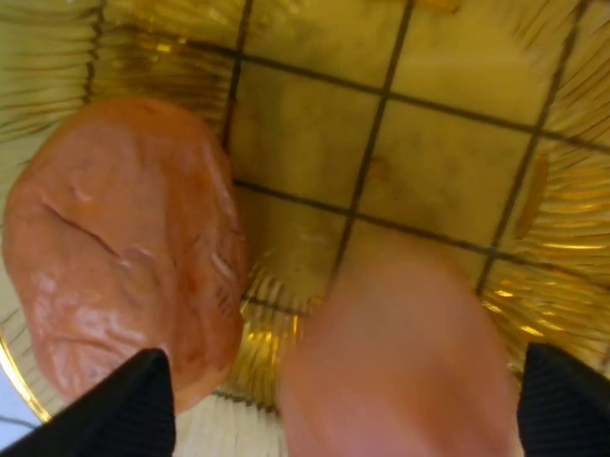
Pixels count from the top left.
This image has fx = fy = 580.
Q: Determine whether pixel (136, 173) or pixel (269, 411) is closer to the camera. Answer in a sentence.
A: Looking at pixel (136, 173) and pixel (269, 411), what sits nearer the lens is pixel (136, 173).
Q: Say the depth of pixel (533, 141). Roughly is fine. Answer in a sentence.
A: In this image, the depth of pixel (533, 141) is roughly 7 inches.
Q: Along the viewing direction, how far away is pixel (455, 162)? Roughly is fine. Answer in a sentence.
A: Pixel (455, 162) appears at a camera distance of 7 inches.
